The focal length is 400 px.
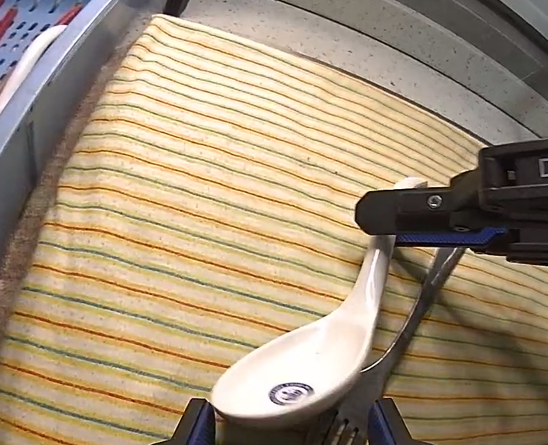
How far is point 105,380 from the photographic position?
4.40 inches

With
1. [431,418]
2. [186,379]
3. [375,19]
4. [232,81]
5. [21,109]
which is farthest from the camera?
[375,19]

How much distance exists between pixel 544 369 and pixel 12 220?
11.00 inches

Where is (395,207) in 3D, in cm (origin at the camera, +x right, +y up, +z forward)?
(4.8, 0.7, 15.6)

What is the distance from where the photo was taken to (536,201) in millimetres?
100

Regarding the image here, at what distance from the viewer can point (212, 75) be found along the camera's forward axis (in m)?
0.206

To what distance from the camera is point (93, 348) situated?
11.6 cm

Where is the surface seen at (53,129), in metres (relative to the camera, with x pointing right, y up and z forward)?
(-0.091, 0.043, 0.148)

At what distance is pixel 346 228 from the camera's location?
18.3 centimetres

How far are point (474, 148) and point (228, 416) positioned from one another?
253mm

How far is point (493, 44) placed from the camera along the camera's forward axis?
1.217 ft

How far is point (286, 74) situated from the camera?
0.226m

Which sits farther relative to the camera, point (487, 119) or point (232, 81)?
point (487, 119)

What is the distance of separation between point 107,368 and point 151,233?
53 mm

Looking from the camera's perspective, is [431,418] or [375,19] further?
[375,19]

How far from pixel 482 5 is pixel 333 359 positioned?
0.454m

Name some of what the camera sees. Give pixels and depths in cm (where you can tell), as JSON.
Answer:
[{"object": "striped cloth", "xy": [195, 210], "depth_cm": 15.9}, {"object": "white ceramic spoon", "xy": [300, 357], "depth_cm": 12.5}, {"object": "metal fork", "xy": [363, 395]}]

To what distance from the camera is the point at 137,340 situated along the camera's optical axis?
0.123 meters
